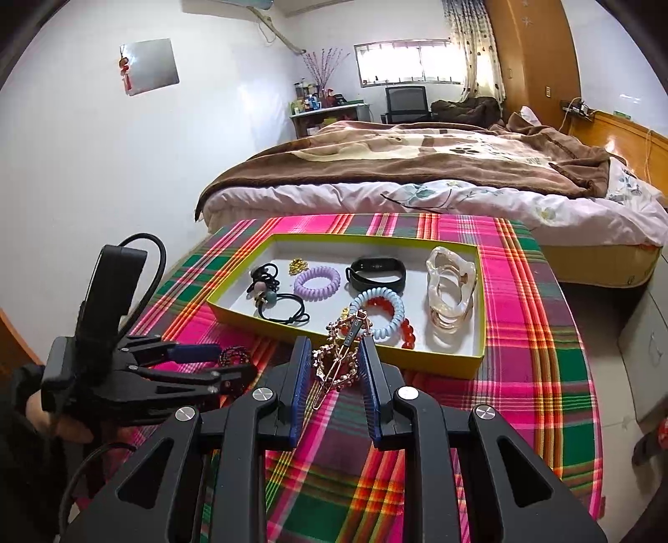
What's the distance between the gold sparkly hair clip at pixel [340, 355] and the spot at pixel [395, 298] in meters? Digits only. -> 0.124
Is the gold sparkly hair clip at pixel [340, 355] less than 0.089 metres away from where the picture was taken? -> No.
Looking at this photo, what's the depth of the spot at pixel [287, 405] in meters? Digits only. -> 0.073
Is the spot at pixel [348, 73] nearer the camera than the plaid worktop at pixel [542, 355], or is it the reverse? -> plaid worktop at pixel [542, 355]
